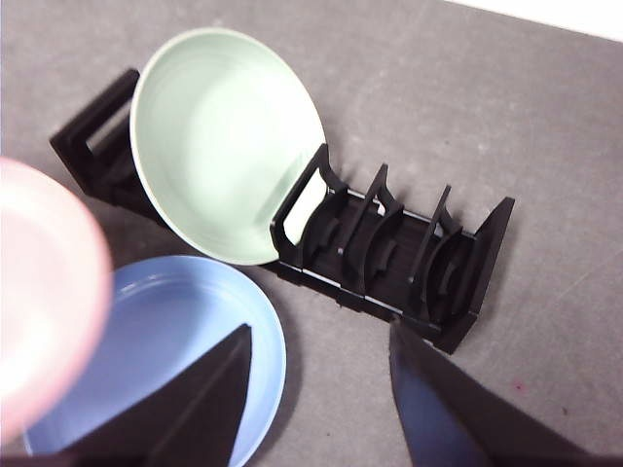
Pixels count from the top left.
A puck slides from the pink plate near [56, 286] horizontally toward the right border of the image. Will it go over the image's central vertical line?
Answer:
Yes
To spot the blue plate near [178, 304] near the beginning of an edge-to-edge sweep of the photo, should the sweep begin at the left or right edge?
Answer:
Left
